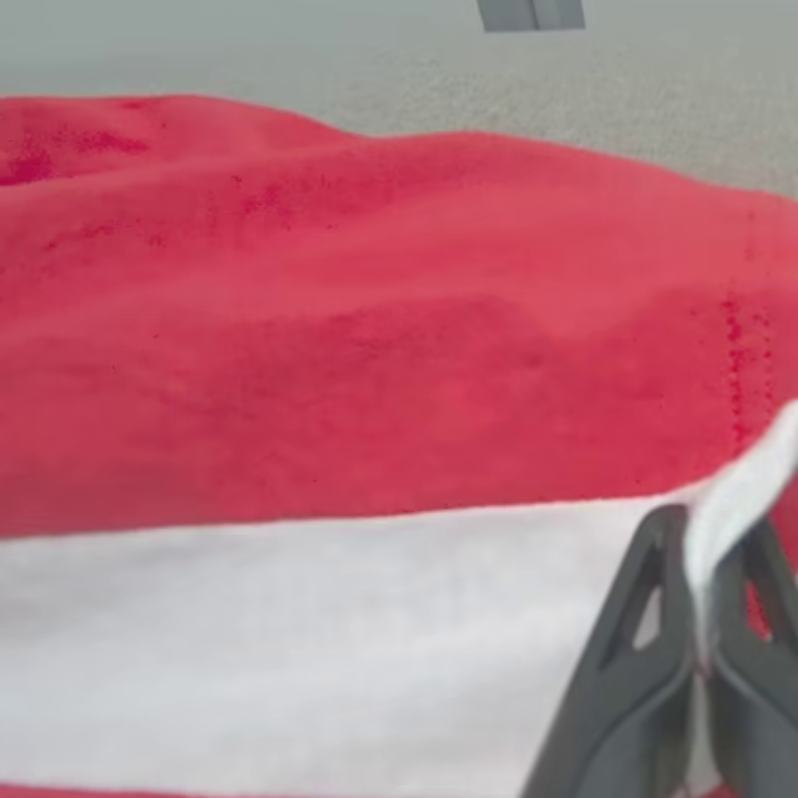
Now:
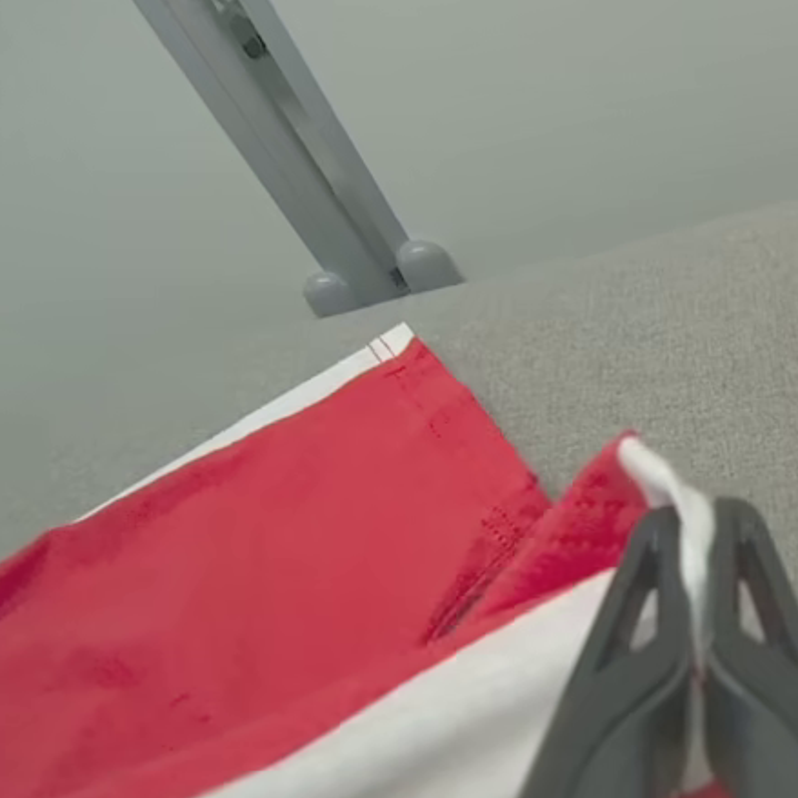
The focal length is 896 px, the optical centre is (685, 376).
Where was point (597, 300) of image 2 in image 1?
out of view
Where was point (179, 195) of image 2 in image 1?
out of view
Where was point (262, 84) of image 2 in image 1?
out of view
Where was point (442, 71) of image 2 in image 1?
out of view
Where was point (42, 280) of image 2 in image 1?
out of view
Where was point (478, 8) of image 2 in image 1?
out of view
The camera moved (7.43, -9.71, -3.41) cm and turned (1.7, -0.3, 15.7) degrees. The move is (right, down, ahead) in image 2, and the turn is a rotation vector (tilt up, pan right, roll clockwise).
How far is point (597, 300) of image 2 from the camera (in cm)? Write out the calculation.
Match in image 1: out of view, so can't triangulate
Depth by eye ≈ 34.8 cm
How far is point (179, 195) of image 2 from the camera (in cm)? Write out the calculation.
Match in image 1: out of view, so can't triangulate
Depth by eye ≈ 61.2 cm
